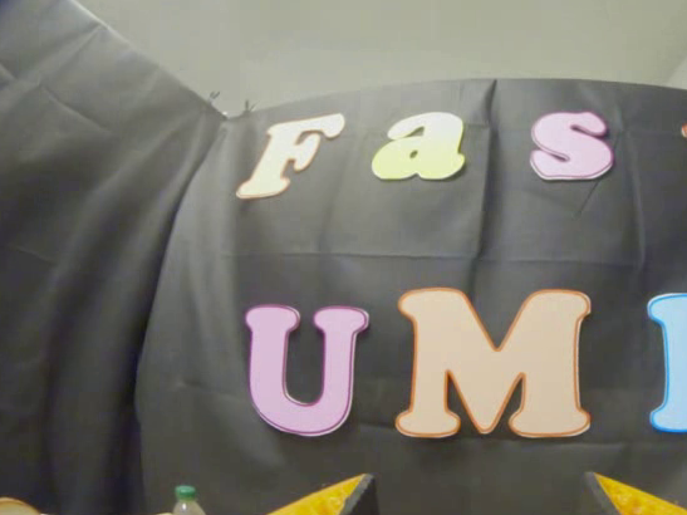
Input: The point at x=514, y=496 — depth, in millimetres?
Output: Approximately 536 millimetres.
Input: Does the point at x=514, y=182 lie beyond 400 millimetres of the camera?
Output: yes
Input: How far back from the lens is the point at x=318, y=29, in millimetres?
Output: 1982 millimetres or so.
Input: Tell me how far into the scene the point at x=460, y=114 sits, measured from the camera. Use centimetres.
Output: Depth: 92.8 centimetres.
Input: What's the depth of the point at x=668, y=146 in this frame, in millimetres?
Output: That's 669 millimetres.
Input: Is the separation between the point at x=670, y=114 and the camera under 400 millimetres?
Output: no
